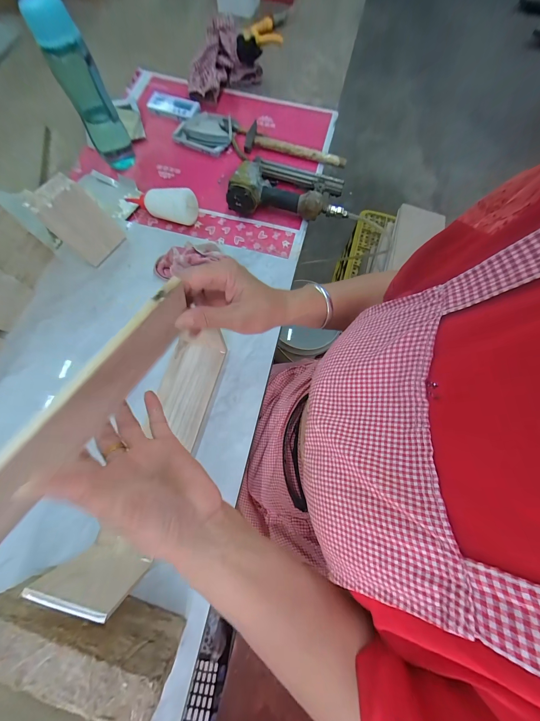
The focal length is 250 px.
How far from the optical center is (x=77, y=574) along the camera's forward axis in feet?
0.951

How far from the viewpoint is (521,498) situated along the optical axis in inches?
5.03

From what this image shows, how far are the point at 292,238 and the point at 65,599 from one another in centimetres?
64.5

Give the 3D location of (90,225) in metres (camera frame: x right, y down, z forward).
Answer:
(-0.329, -0.248, 0.466)

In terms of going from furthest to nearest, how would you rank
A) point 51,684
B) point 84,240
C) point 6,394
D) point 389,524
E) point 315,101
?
point 315,101 > point 84,240 > point 6,394 > point 51,684 > point 389,524

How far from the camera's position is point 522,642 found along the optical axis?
11.3 cm

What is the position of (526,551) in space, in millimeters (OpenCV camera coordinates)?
(120, 90, 119)

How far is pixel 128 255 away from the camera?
51.6 cm

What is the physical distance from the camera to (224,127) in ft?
2.144

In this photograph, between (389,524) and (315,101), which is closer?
(389,524)

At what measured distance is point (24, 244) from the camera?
1.462 ft

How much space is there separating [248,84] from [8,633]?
1.220m

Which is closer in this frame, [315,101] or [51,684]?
[51,684]

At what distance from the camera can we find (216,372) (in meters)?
0.444

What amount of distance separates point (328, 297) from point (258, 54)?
32.10 inches

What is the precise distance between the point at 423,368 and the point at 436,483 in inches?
3.15

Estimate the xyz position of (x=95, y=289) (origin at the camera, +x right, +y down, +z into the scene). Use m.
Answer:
(-0.329, -0.134, 0.480)

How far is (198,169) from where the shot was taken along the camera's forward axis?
0.618 meters

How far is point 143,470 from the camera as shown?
8.99 inches

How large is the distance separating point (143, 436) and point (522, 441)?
0.286 meters

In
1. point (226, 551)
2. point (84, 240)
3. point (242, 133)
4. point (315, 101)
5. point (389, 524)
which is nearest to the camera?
point (389, 524)

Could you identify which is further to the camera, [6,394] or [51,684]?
[6,394]

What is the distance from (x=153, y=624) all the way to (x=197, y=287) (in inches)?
16.07
